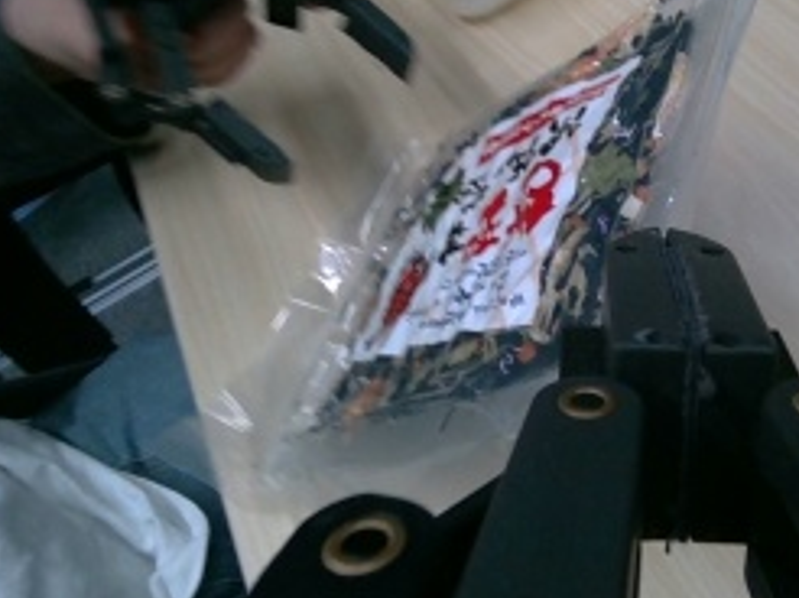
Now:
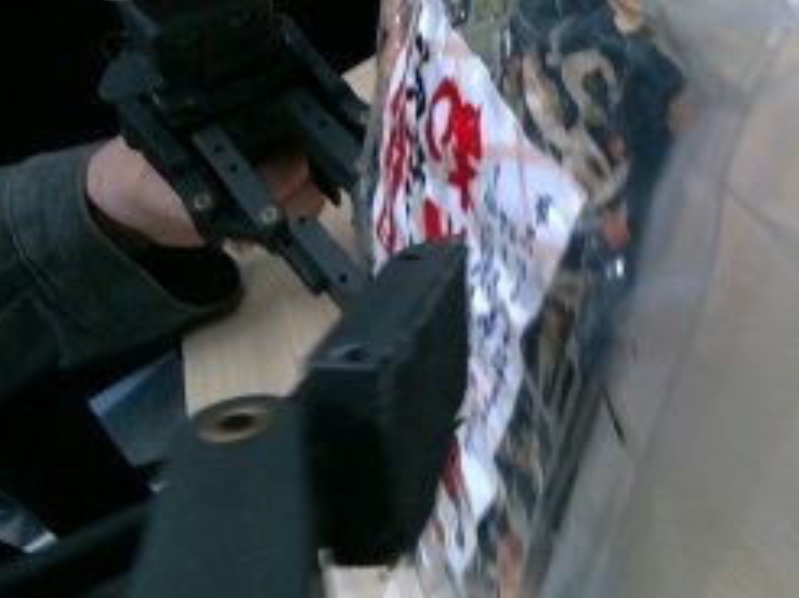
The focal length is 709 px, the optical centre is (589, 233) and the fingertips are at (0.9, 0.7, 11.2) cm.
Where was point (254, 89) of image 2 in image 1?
out of view
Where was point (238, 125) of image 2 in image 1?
[186, 0]
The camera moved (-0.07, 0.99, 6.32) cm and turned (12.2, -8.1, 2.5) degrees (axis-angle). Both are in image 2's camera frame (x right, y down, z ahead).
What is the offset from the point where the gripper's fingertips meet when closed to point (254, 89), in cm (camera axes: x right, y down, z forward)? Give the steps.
In image 1: out of view, so can't triangulate
Depth by eye: about 26.4 cm
Right of the camera = (x - centre x) * depth / focal length = (254 - 589) * 26.4 / 709 = -12.5 cm
Down from the camera = (y - centre y) * depth / focal length = (89 - 233) * 26.4 / 709 = -5.4 cm
Offset = (right, down, depth) - fingertips = (-12.5, -5.4, 26.4) - (0.9, 0.7, 11.2) = (-13.4, -6.1, 15.2) cm
If I closed now, would that point be between the fingertips? no
